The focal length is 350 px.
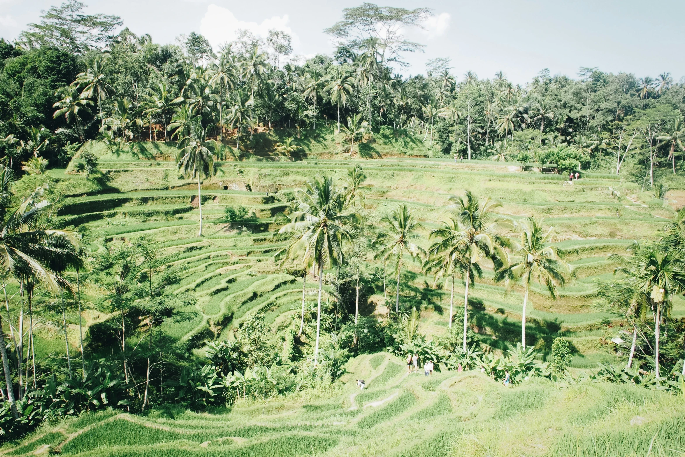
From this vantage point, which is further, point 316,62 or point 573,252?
point 316,62

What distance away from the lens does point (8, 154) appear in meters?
36.2

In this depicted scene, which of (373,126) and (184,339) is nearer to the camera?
(184,339)

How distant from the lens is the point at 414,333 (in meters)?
25.4

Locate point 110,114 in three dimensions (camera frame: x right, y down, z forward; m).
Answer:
(-30.41, -14.91, 46.09)

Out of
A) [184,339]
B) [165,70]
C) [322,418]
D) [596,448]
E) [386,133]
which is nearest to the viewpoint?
[596,448]

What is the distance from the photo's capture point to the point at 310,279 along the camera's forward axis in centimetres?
3216

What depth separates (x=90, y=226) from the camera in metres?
30.4

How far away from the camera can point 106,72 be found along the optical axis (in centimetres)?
4728

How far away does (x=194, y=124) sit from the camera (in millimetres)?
33844

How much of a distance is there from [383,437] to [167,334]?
13.8 m

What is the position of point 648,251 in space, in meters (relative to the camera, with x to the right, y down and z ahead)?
(15.98, 1.19, 18.42)

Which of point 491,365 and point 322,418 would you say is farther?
point 491,365

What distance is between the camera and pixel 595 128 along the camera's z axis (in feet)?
206

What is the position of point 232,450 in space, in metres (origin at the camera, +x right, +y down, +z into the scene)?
(-3.66, 7.37, 11.70)

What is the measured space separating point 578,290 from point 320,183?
20914mm

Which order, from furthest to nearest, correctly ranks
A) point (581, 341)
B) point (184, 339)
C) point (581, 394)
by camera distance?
point (581, 341) > point (184, 339) > point (581, 394)

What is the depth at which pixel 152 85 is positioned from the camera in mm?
47969

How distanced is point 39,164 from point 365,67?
149 feet

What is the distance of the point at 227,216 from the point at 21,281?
2165 cm

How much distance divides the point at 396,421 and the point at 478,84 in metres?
78.8

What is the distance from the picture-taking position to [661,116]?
5100 centimetres

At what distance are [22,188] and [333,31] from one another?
52.5 m
